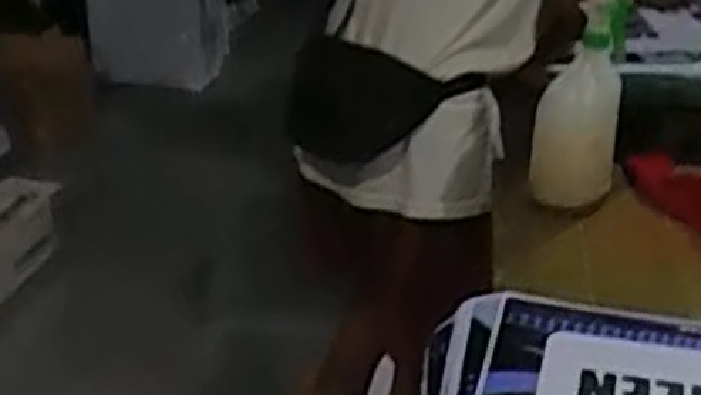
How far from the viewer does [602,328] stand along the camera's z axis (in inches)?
37.91

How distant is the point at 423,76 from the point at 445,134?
0.08 metres

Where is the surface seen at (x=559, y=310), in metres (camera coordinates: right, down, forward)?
(0.201, 0.108, 0.998)

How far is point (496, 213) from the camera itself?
1247mm

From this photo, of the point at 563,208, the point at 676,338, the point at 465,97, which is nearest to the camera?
the point at 676,338

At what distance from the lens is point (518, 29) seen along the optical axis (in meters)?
1.36

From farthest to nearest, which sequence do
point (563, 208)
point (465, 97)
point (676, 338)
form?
point (465, 97), point (563, 208), point (676, 338)

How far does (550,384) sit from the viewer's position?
88.2 cm

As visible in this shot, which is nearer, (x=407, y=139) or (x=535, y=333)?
(x=535, y=333)

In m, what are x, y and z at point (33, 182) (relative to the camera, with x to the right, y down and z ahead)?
(-0.773, -0.035, 2.627)

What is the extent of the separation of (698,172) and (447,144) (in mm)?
318

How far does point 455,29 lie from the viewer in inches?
52.89

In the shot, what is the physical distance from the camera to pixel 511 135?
4.619 ft

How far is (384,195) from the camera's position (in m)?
1.38

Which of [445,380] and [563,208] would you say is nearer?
[445,380]

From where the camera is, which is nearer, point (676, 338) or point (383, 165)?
point (676, 338)

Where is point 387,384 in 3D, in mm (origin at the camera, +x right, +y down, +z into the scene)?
(69, 346, 1931)

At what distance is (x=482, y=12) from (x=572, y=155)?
0.25 m

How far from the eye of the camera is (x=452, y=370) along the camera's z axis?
0.95m

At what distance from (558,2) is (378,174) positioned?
0.32 meters

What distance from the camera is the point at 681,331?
0.95m

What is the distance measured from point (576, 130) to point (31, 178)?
5.820 feet

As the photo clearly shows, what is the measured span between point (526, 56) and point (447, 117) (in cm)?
13.2
